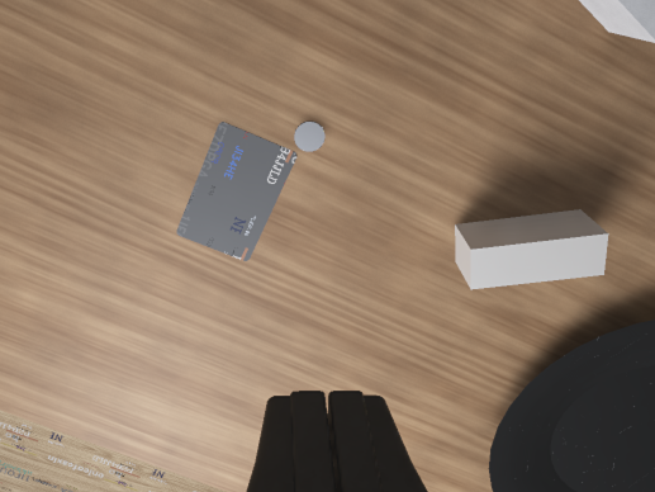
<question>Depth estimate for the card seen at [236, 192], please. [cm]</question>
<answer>The distance from the camera to the card seen at [236, 192] is 38.8 cm.</answer>
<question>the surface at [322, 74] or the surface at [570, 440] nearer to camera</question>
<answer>Checking the surface at [322, 74] against the surface at [570, 440], the one with less depth is the surface at [322, 74].</answer>
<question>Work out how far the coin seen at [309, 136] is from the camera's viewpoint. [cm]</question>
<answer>The camera sees the coin seen at [309, 136] at a depth of 37.4 cm.</answer>
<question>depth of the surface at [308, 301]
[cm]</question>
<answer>The depth of the surface at [308, 301] is 43.0 cm.</answer>
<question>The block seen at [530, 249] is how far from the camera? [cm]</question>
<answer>The depth of the block seen at [530, 249] is 37.9 cm.</answer>
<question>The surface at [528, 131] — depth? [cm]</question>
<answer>The scene depth at the surface at [528, 131] is 38.5 cm.</answer>
